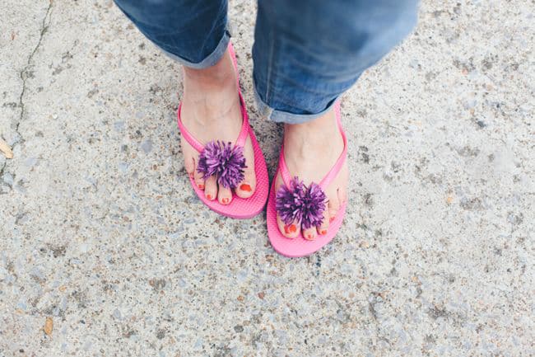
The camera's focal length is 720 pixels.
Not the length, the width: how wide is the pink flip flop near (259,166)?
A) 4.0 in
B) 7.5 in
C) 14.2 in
A) 4.0 in
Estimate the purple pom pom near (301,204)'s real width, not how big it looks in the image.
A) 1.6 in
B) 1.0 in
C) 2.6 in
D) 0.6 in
C) 2.6 in
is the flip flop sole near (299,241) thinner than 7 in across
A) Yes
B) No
A) Yes
